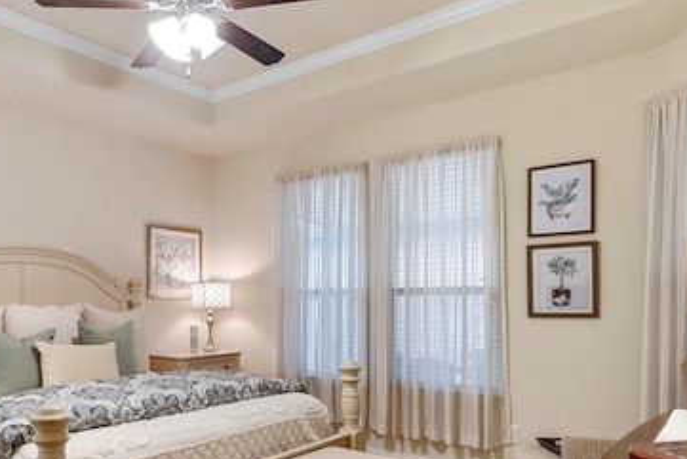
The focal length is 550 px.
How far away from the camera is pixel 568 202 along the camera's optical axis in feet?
12.1

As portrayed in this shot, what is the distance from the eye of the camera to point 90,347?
303cm

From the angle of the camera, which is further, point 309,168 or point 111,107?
point 309,168

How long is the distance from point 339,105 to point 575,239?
1761 mm

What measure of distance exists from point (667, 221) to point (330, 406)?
2549 millimetres

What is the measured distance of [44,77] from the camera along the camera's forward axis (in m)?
3.27

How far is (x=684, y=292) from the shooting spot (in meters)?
3.14

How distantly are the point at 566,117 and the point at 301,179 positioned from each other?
194cm

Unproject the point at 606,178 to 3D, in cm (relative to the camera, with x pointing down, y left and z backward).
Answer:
(-27, -149, -361)

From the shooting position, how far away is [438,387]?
393cm

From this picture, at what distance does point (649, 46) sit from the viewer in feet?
11.5

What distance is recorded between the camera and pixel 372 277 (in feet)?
14.0

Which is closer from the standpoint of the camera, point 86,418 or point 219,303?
point 86,418

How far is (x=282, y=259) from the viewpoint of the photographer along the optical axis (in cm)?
472

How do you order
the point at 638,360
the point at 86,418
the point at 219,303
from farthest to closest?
the point at 219,303 > the point at 638,360 > the point at 86,418

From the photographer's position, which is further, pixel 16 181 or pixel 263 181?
pixel 263 181

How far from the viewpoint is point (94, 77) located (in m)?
3.51

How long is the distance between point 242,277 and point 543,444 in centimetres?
293

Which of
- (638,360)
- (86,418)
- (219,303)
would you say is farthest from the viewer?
(219,303)

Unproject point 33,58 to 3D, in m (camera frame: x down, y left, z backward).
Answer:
(-1.02, 1.85, -3.18)

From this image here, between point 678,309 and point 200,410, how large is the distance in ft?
8.18

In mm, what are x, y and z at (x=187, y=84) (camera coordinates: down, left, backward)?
(-1070, 1187, -4170)

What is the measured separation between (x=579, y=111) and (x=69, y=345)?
336 centimetres
